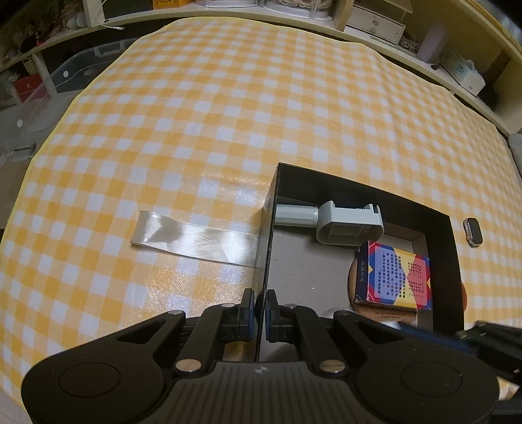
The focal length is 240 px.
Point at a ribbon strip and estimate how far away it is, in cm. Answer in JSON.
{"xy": [158, 231], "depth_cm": 20.7}
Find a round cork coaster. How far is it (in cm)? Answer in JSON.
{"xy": [383, 315], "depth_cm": 20.9}
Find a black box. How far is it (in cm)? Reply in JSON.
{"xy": [294, 184], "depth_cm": 20.3}
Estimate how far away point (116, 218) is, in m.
0.211
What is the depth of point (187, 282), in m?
0.203
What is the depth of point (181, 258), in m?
0.208
